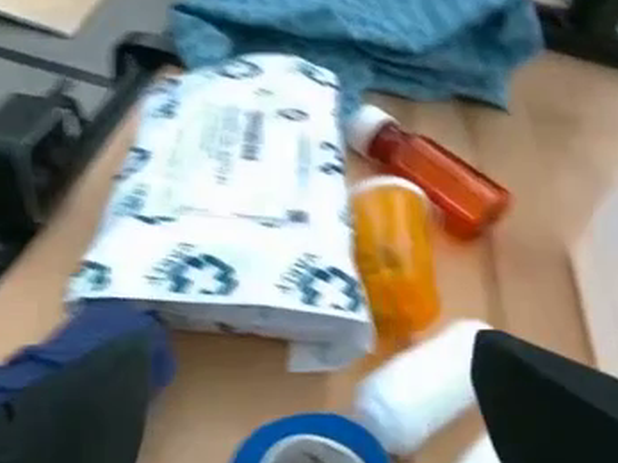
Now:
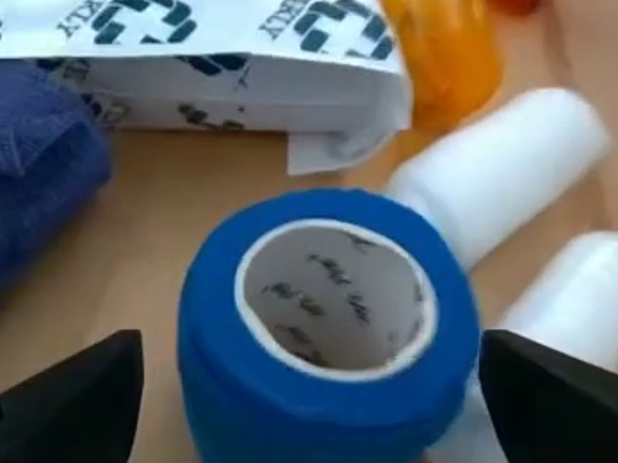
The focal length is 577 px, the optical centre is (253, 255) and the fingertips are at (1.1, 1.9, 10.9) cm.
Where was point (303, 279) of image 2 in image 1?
out of view
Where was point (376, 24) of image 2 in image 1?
[351, 285]
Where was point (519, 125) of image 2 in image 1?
[450, 349]
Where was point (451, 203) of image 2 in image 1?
[398, 408]
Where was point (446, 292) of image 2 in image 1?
out of view
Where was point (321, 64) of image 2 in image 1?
[315, 314]
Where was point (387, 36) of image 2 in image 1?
[358, 293]
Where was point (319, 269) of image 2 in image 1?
[308, 460]
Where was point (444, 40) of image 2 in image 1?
[400, 283]
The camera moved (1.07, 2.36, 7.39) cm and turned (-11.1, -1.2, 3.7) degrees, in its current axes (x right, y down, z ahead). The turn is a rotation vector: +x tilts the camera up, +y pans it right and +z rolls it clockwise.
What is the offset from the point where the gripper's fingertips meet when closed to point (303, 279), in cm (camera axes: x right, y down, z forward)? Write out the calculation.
In image 1: out of view, so can't triangulate
Depth by eye ≈ 10.3 cm
Right of the camera = (x - centre x) * depth / focal length = (303 - 253) * 10.3 / 577 = 0.9 cm
Down from the camera = (y - centre y) * depth / focal length = (279 - 255) * 10.3 / 577 = 0.4 cm
Offset = (right, down, depth) - fingertips = (0.9, 0.4, 10.3) - (1.1, 1.9, 10.9) = (-0.2, -1.5, -0.6) cm
Is that point where the fingertips would close? maybe
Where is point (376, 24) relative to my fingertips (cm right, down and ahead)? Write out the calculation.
In image 1: (351, 285)
Lens distortion: small
With the camera's turn undone = (351, 285) rotated by (11.1, 1.2, -3.7) degrees = (363, 166)
Shift in y = 166 - 24 = 142 px
Pixels from centre = 166 - 255 = -89 px
Depth = (focal length * move down - pixels from centre * move ahead) / shift = (577 * 2.36 - (-89) * 7.39) / 142 = (1361.72 - (-657.71)) / 142 = 2019.43 / 142 = 14.2 cm
Right of the camera = (x - centre x) * depth / focal length = (376 - 253) * 14.2 / 577 = 3.0 cm
Down from the camera = (y - centre y) * depth / focal length = (24 - 255) * 14.2 / 577 = -5.7 cm
Offset = (right, down, depth) - fingertips = (3.0, -5.7, 14.2) - (1.1, 1.9, 10.9) = (1.9, -7.6, 3.3) cm
Is that point where the fingertips would close? no
